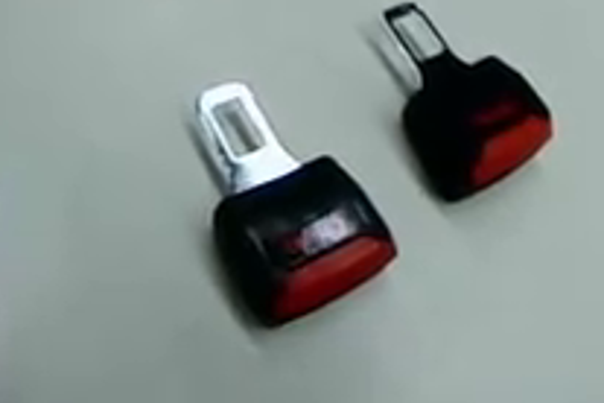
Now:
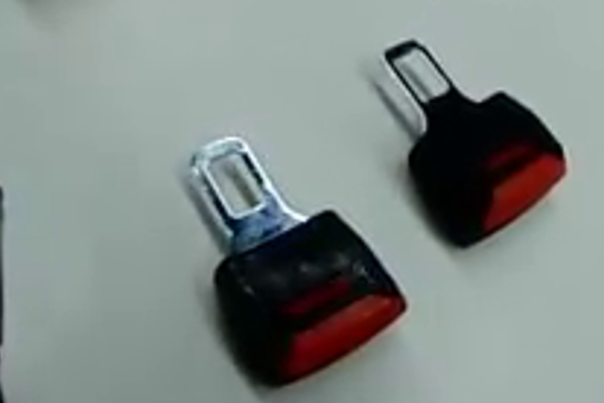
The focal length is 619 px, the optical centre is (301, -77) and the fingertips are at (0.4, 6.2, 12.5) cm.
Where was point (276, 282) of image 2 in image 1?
[272, 224]
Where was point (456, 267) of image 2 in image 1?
[446, 219]
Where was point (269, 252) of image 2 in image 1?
[267, 195]
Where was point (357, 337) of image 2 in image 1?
[349, 280]
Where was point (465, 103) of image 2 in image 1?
[458, 65]
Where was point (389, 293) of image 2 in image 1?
[380, 237]
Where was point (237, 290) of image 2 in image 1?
[234, 231]
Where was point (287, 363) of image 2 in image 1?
[280, 304]
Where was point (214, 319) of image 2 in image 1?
[210, 259]
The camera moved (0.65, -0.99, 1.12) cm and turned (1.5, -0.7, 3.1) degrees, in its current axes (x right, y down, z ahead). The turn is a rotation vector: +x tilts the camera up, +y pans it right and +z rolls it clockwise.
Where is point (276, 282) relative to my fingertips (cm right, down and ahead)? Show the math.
In image 1: (272, 224)
Lens distortion: too large to triangulate
Estimated depth ≈ 16.6 cm
Right of the camera ≈ -0.8 cm
Down from the camera ≈ 11.0 cm
Offset = (right, down, depth) − fingertips = (-0.8, 11.0, 16.6) − (0.4, 6.2, 12.5) = (-1.2, 4.8, 4.1) cm
Would closing now pinch that exact spot? no
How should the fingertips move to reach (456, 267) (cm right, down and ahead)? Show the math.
In image 1: (446, 219)
Lens distortion: too large to triangulate
Estimated depth ≈ 19.8 cm
Right of the camera ≈ 5.7 cm
Down from the camera ≈ 12.7 cm
Offset = (right, down, depth) − fingertips = (5.7, 12.7, 19.8) − (0.4, 6.2, 12.5) = (5.3, 6.5, 7.3) cm
Would closing now pinch that exact spot? no
